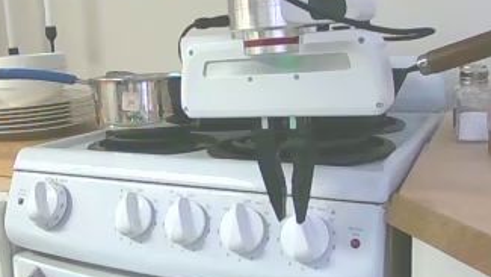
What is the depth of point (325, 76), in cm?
51.3
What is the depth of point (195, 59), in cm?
57.4
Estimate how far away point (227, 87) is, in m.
0.561
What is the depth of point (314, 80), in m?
0.518
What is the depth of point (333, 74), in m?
0.510
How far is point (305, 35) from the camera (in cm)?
50.7
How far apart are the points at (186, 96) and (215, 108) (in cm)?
3.3
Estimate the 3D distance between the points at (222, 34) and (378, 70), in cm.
15.6
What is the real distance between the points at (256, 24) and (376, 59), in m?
0.104
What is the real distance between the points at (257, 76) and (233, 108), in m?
0.039
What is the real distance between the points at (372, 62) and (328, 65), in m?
0.040
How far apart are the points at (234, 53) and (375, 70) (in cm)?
13.0
